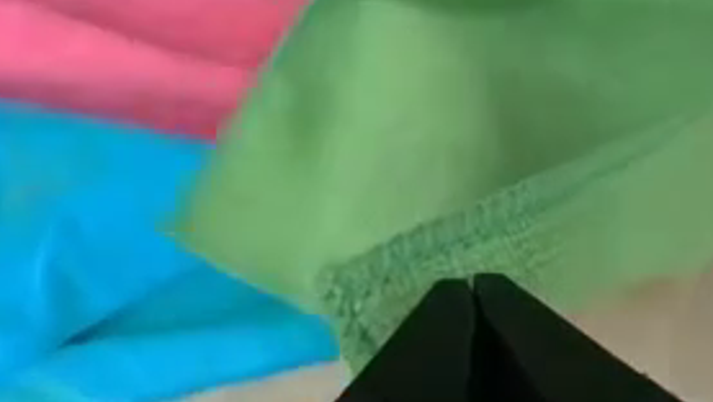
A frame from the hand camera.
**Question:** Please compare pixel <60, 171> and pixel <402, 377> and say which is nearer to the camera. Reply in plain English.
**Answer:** When pixel <60, 171> and pixel <402, 377> are compared by distance to the camera, the closer is pixel <402, 377>.

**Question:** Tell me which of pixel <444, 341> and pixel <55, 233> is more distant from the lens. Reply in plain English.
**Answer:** Between pixel <444, 341> and pixel <55, 233>, the one lying at greater depth is pixel <55, 233>.

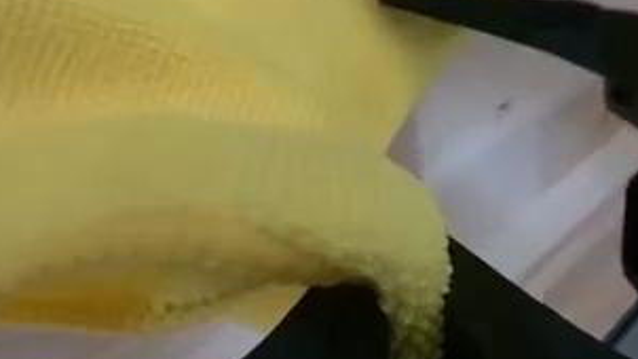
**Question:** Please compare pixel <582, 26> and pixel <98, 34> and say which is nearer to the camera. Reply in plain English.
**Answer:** When pixel <582, 26> and pixel <98, 34> are compared by distance to the camera, the closer is pixel <98, 34>.

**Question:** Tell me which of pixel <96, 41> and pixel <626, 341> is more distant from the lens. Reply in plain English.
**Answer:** Between pixel <96, 41> and pixel <626, 341>, the one lying at greater depth is pixel <626, 341>.

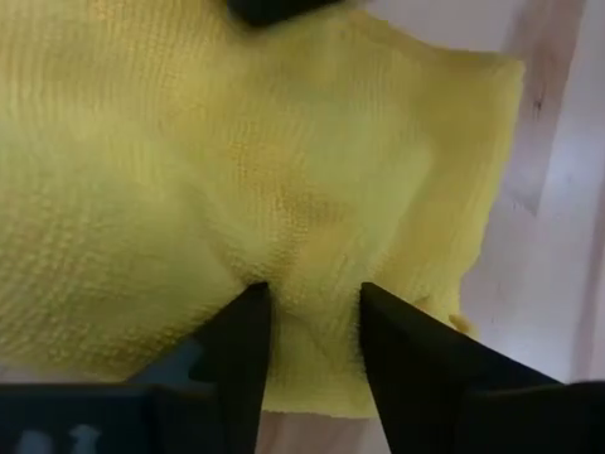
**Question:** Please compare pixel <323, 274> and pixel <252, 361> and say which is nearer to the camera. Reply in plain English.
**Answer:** When pixel <323, 274> and pixel <252, 361> are compared by distance to the camera, the closer is pixel <252, 361>.

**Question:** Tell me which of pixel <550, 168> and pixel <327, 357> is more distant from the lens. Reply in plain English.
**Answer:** Between pixel <550, 168> and pixel <327, 357>, the one lying at greater depth is pixel <550, 168>.

